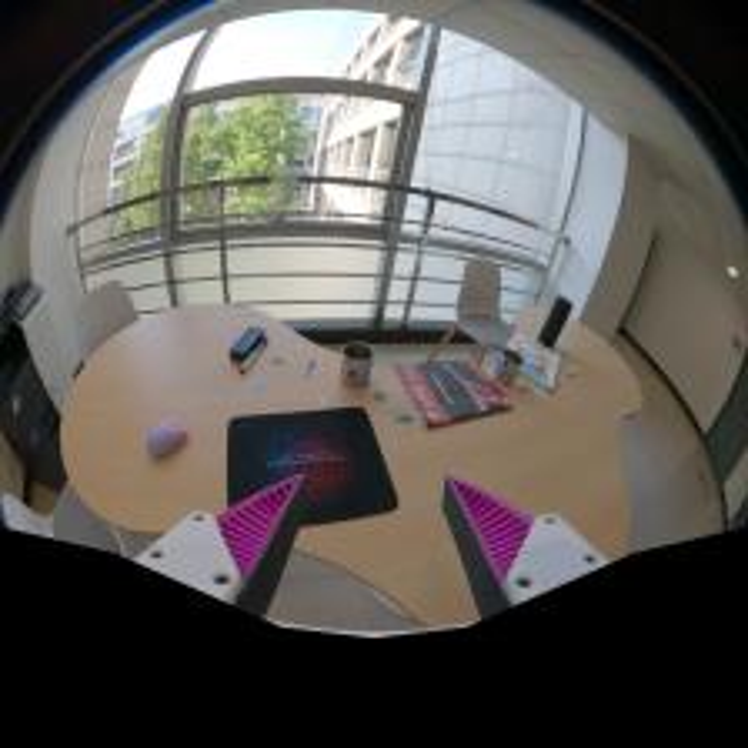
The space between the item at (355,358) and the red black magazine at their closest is 90 mm.
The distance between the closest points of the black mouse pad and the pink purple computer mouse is 89 mm.
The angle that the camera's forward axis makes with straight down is 50 deg.
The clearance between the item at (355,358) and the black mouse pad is 69 mm.
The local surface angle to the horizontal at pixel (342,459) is 1 deg.
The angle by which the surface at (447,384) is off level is 2 deg.
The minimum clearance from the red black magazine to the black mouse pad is 126 mm.
